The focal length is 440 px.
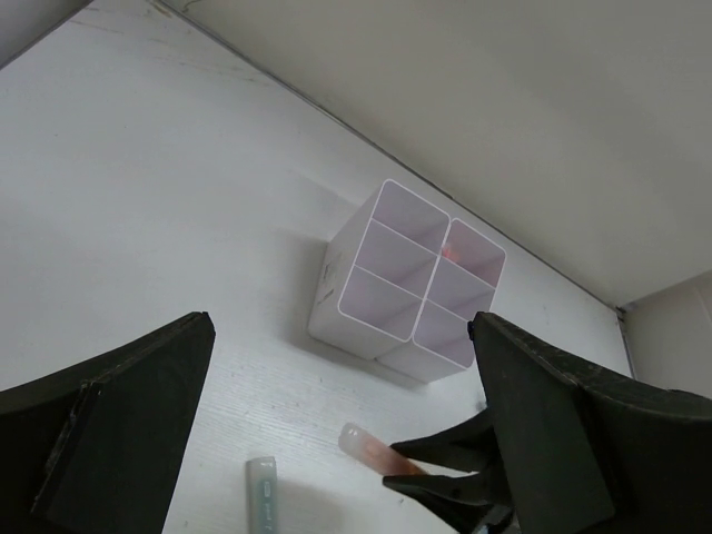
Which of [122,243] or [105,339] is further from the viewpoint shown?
[122,243]

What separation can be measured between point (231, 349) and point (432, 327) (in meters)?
0.24

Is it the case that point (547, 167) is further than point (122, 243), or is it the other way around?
point (547, 167)

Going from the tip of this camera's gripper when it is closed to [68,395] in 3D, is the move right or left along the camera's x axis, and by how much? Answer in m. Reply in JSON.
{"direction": "left", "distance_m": 0.047}

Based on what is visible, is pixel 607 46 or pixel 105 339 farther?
pixel 607 46

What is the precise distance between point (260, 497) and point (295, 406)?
9.1 cm

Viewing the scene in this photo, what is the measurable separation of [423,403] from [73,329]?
383 mm

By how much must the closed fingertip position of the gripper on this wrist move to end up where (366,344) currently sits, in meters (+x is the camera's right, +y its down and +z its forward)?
(0.014, 0.063, 0.337)

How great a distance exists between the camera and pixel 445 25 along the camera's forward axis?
58.4cm

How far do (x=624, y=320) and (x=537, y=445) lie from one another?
1056 millimetres

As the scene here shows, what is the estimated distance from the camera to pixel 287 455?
0.42m

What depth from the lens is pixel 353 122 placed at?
73.2 centimetres

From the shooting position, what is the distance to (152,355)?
0.11 meters

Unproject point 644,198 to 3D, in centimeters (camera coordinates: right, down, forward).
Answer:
(49.4, -12.9, 74.6)

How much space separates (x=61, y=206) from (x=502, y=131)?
609mm

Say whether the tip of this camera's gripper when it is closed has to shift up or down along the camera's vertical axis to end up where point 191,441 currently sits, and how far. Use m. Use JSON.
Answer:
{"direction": "down", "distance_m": 0.130}

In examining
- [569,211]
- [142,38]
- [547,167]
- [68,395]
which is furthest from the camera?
[569,211]

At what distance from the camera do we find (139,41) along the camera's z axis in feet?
1.79

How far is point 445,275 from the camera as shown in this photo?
1.722 ft

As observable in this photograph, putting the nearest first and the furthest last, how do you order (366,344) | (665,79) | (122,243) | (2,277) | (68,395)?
(68,395)
(2,277)
(122,243)
(366,344)
(665,79)

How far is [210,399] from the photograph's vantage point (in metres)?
0.40

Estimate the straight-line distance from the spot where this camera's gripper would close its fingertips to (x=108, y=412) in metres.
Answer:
0.08

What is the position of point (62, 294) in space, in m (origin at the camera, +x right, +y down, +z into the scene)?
(-0.255, 0.018, 0.371)

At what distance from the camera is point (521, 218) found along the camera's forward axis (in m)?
0.83

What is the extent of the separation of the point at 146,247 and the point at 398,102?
449mm

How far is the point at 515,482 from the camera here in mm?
113

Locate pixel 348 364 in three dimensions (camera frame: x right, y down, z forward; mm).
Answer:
(-12, 105, 505)
